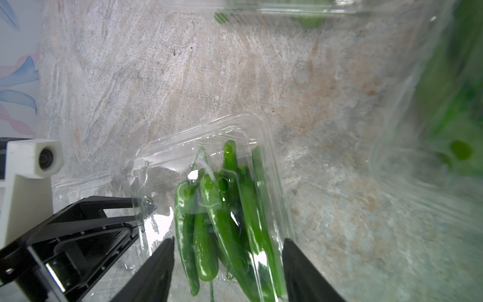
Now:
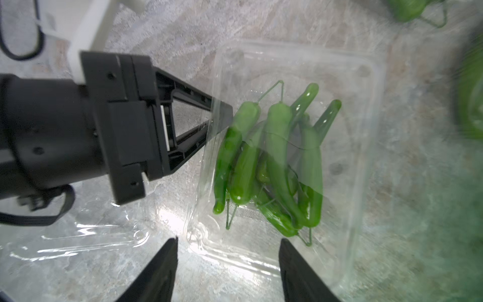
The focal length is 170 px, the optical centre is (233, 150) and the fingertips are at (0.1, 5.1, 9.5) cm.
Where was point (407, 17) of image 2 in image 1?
[314, 23]
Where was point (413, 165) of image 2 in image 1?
[372, 212]
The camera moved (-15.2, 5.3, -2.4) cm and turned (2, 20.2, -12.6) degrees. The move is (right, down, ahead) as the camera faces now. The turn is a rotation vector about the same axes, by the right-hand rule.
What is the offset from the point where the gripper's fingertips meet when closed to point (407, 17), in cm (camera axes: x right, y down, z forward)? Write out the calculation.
Same point in image 1: (314, 23)
Lens distortion: small
Without the rotation = (314, 23) rotated by (-2, -20.2, 12.6) degrees = (269, 57)
Shift in x = 269 - 407 = -138 px
Pixels from centre = 269 - 233 = 36 px
Depth = (focal length × move right - pixels from centre × move ahead) / shift = (170 × (-15.2) - 36 × (-2.4)) / (-138) = (-2584 - (-86.4)) / (-138) = -2497.6 / (-138) = 18.1 cm
Right of the camera ≈ 18.7 cm
Down from the camera ≈ -13.3 cm
From the fingertips = (right, down, depth) - fingertips = (18.7, -13.3, 18.1) - (0.1, 5.1, 9.5) = (18.6, -18.4, 8.6) cm
Between the fingers? no
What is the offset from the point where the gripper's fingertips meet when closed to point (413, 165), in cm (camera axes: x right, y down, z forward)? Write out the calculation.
Same point in image 1: (372, 212)
Lens distortion: small
Without the rotation = (372, 212) rotated by (-2, -20.2, 12.6) degrees = (280, 226)
Shift in x = 280 - 413 = -133 px
Pixels from centre = 280 - 233 = 47 px
Depth = (focal length × move right - pixels from centre × move ahead) / shift = (170 × (-15.2) - 47 × (-2.4)) / (-133) = (-2584 - (-112.8)) / (-133) = -2471.2 / (-133) = 18.6 cm
Right of the camera ≈ 19.9 cm
Down from the camera ≈ 1.5 cm
From the fingertips = (right, down, depth) - fingertips = (19.9, 1.5, 18.6) - (0.1, 5.1, 9.5) = (19.8, -3.6, 9.1) cm
Between the fingers? no
